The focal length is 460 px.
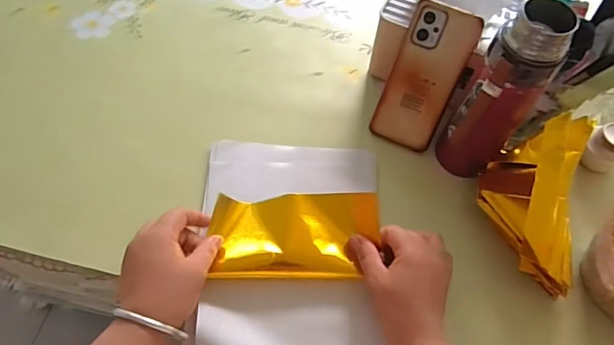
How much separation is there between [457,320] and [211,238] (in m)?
0.262

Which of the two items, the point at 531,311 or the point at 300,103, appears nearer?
the point at 531,311

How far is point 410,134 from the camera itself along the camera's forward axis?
556 millimetres

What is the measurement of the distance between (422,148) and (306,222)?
7.04 inches

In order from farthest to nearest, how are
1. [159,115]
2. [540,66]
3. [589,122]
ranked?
1. [159,115]
2. [589,122]
3. [540,66]

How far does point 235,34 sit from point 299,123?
6.61 inches

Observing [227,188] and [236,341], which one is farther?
[227,188]

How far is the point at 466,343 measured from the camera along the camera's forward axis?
0.457 meters

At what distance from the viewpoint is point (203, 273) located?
41.4 cm

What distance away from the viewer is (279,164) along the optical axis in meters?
0.541

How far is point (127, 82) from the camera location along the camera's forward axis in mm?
608

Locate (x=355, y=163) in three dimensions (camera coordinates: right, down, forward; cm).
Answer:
(5.7, -1.0, 54.6)

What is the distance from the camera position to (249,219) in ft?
1.601

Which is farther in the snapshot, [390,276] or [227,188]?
[227,188]

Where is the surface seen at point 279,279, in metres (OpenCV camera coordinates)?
(-0.028, 0.106, 0.457)

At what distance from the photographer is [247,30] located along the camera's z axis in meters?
0.657

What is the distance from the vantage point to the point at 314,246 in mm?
470

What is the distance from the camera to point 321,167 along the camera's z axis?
0.546 metres

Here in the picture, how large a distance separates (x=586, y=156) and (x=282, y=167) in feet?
1.175

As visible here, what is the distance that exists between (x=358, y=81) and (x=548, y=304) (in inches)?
13.52

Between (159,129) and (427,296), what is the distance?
387mm

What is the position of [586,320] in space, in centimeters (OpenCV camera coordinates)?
(28.4, 15.0, 46.8)

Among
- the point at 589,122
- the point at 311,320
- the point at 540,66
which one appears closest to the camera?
the point at 540,66
